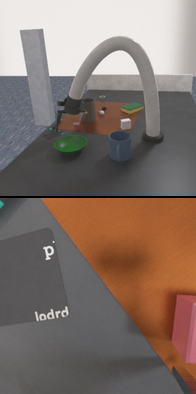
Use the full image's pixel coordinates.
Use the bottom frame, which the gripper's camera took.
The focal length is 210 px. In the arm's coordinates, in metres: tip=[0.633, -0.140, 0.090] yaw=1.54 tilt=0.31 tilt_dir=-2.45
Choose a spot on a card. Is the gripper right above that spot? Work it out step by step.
Card: at (4, 283)
Going straight down, the gripper lands at: (79, 353)
Error right in the image ≈ -0.049 m
Error up in the image ≈ 0.044 m
Image right, in the arm's axes = (cos(yaw), sin(yaw)) = (cos(1.54), sin(1.54)) = (0.031, 1.000)
Image up, in the arm's axes = (-sin(yaw), cos(yaw)) = (-1.000, 0.031)
Move = error right × image right + error up × image up = -0.049 × (0.031, 1.000) + 0.044 × (-1.000, 0.031) = (-0.046, -0.048) m
New position = tip + move = (0.633, -0.140) + (-0.046, -0.048) = (0.587, -0.188) m
Distance to move = √((-0.046)² + (-0.048)²) = 0.066 m
Lined up (within 0.02 m)? 0.066 ≥ 0.02, so no
